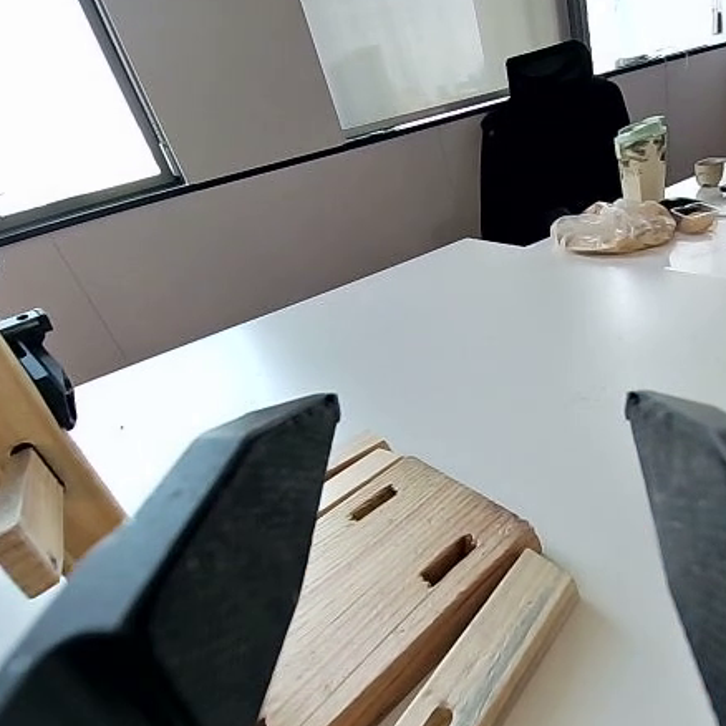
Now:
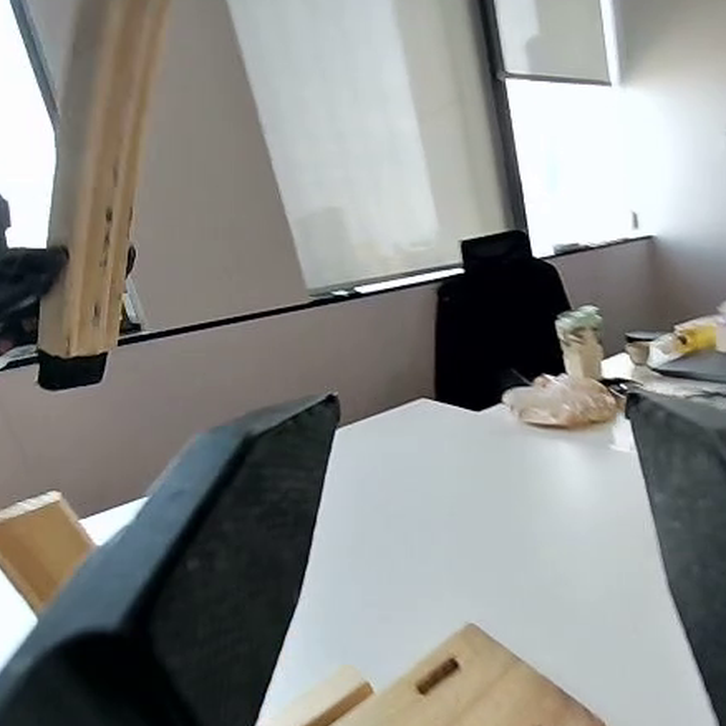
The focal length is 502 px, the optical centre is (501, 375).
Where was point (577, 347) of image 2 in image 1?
[636, 165]
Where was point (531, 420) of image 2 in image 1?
[579, 248]
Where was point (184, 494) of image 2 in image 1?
on the gripper
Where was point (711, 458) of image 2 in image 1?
on the gripper
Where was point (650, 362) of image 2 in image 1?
[722, 182]
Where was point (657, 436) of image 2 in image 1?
on the gripper
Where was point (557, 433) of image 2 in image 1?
[608, 259]
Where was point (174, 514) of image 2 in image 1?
on the gripper
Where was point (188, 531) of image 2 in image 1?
on the gripper
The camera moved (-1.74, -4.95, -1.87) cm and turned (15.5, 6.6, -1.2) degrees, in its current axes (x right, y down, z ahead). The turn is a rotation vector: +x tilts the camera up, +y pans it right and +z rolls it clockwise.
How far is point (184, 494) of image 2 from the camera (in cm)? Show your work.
In image 1: it moves with the camera, so can't triangulate
Estimated depth ≈ 6.4 cm
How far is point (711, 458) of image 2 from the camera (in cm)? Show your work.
In image 1: it moves with the camera, so can't triangulate
Estimated depth ≈ 6.9 cm
